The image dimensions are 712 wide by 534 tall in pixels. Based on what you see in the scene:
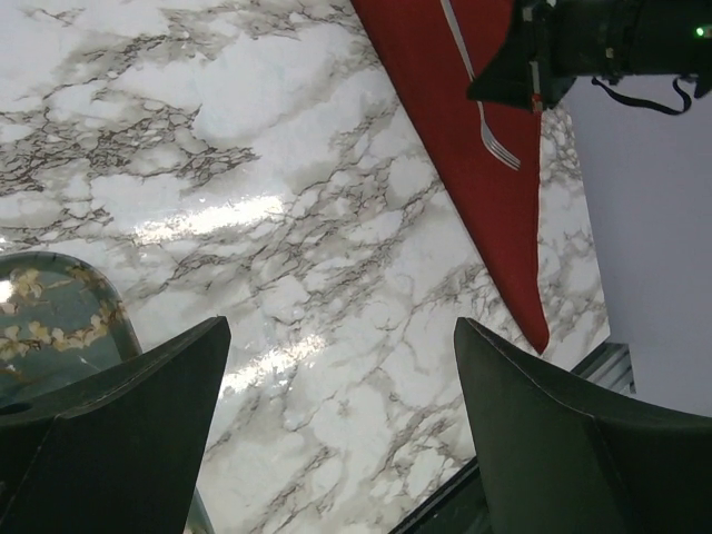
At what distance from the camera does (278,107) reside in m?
0.373

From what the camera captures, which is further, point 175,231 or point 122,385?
point 175,231

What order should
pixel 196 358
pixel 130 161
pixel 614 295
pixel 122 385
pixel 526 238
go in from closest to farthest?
pixel 122 385
pixel 196 358
pixel 130 161
pixel 526 238
pixel 614 295

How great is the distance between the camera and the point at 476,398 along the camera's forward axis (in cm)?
12.5

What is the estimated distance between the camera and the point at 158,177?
312 millimetres

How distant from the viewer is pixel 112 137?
0.295m

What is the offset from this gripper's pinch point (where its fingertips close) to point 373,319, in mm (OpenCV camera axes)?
(20, 28, 277)

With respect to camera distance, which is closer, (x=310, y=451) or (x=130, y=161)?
(x=130, y=161)

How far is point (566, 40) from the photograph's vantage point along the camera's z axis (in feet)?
1.106

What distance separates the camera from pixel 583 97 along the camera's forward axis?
68.8 centimetres

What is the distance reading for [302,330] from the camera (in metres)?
0.379

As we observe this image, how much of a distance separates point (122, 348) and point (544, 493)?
28.1 cm

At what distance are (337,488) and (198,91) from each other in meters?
0.357

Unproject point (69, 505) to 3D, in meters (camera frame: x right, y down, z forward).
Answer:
(-0.047, 0.038, 0.070)

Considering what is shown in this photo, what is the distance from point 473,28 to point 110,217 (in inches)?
18.85

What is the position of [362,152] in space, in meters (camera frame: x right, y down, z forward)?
(0.003, -0.117, 0.426)

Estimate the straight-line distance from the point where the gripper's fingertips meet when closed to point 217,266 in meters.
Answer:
0.214

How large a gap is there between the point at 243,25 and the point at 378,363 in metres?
0.323

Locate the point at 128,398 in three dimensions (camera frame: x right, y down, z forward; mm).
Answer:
(-46, 25, 86)

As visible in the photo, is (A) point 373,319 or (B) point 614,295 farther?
(B) point 614,295

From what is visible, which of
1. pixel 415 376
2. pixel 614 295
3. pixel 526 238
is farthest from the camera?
pixel 614 295

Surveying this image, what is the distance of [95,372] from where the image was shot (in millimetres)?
278

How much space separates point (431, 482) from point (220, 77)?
1.447ft

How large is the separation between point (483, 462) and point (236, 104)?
0.326 metres

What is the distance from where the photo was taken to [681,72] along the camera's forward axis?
11.95 inches

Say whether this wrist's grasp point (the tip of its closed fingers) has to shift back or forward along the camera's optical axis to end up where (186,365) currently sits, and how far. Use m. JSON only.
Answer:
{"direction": "back", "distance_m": 0.035}

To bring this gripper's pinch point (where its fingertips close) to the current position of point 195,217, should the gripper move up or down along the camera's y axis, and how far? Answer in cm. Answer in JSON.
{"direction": "up", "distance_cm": 6.0}
